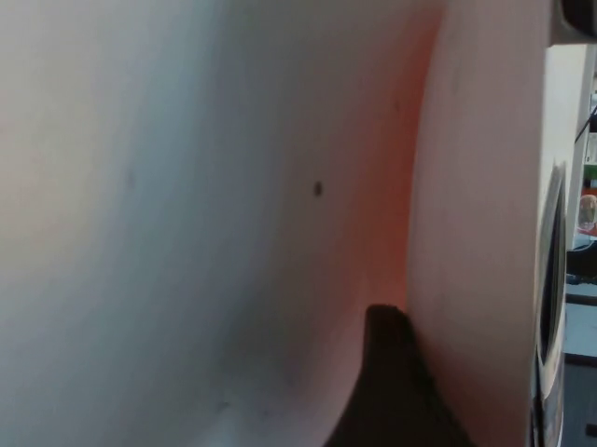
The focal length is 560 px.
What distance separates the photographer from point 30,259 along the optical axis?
0.067 metres

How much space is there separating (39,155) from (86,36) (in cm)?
1.6

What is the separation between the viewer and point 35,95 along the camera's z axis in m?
0.065

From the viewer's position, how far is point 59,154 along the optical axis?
0.224ft

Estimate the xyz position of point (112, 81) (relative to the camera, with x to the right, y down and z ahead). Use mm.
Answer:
(-23, -19, 74)

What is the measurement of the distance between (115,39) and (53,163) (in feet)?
0.061

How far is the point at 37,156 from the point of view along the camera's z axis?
6.6 centimetres

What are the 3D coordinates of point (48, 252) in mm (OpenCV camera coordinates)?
(-29, 3, 68)

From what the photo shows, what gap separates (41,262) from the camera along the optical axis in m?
0.068

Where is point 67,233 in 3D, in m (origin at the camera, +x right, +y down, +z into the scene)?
(-0.028, 0.000, 0.070)

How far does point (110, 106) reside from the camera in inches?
2.90

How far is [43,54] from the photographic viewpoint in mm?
65

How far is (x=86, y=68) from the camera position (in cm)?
7.0

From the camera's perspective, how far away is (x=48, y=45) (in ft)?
0.216
